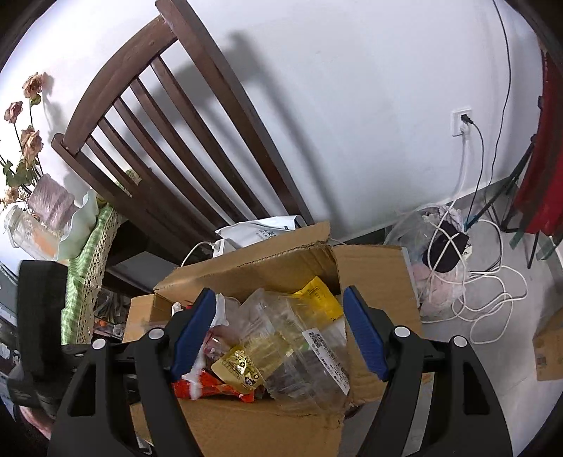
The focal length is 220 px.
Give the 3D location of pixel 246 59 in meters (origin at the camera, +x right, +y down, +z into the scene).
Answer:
(-0.065, -0.336, 0.315)

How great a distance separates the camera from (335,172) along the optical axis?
1.806 feet

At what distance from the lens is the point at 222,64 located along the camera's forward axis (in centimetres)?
22.9

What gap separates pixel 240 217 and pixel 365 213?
0.433 metres

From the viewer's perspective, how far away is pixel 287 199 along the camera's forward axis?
39.8cm

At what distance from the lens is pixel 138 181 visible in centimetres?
38.1

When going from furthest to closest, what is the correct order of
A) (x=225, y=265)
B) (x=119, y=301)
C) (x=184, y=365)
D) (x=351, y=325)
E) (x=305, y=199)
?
1. (x=119, y=301)
2. (x=305, y=199)
3. (x=225, y=265)
4. (x=351, y=325)
5. (x=184, y=365)

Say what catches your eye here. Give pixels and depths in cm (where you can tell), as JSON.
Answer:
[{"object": "plastic bag", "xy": [443, 253], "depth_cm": 54.6}, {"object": "clear container", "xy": [296, 334]}, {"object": "dark wooden chair", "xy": [169, 141], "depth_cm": 30.9}]

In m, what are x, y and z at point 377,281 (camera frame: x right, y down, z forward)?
(0.089, 0.044, 0.181)

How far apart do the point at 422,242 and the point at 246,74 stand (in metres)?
0.703

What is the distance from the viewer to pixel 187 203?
426 mm

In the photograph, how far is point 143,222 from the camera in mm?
431

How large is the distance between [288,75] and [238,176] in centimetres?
23.4

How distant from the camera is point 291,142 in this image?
476mm

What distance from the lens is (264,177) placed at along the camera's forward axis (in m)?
0.392

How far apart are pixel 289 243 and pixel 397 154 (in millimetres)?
457

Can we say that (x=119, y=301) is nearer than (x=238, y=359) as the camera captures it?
No

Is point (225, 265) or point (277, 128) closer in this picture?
point (225, 265)
